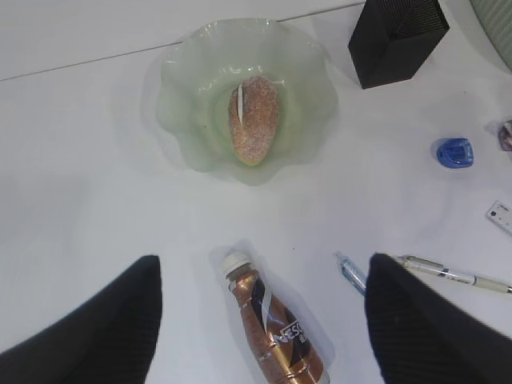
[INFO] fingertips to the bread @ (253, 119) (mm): 350
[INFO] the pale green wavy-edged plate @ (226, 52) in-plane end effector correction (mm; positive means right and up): (-44, 41)
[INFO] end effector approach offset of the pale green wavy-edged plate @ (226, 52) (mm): 442
